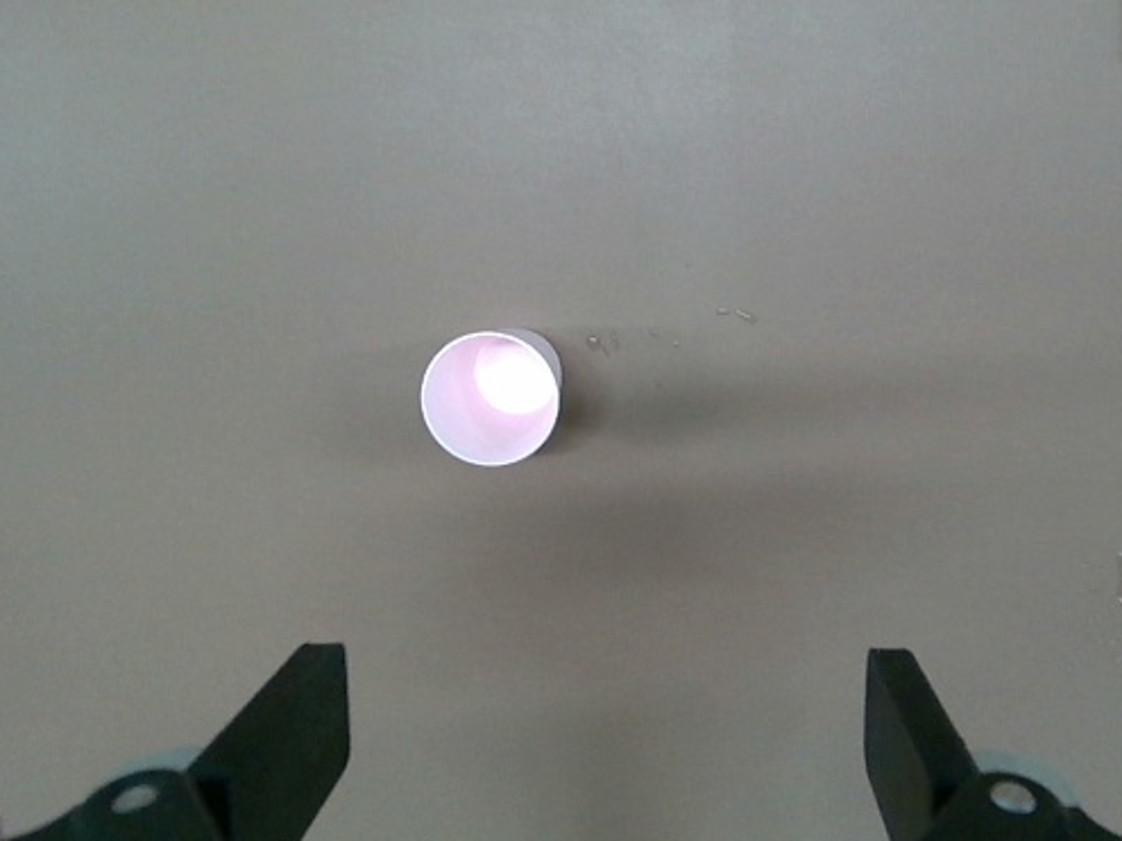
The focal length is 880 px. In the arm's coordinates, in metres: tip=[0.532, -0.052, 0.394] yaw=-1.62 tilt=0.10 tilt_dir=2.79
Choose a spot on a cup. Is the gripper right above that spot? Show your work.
Cup: pixel (490, 384)
Spot straight below the gripper: (669, 319)
Error right in the image ≈ -0.114 m
Error up in the image ≈ -0.039 m
Image right, in the arm's axes = (cos(yaw), sin(yaw)) = (cos(-1.62), sin(-1.62)) = (-0.049, -0.999)
Image up, in the arm's axes = (-sin(yaw), cos(yaw)) = (0.999, -0.049)
Move = error right * image right + error up * image up = -0.114 * (-0.049, -0.999) + (-0.039) * (0.999, -0.049) = (-0.033, 0.116) m
New position = tip + move = (0.532, -0.052) + (-0.033, 0.116) = (0.499, 0.064) m
Length of the move = sqrt((-0.033)^2 + 0.116^2) = 0.121 m
Lined up (within 0.02 m)? 0.121 >= 0.02, so no
